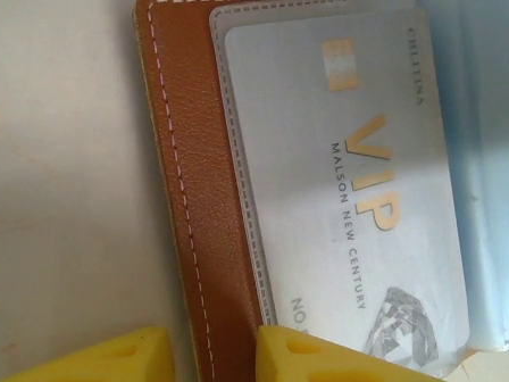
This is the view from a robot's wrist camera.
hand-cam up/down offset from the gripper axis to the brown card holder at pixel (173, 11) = 64mm up.
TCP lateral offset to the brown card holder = 7mm to the left.
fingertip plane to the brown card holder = 22mm.
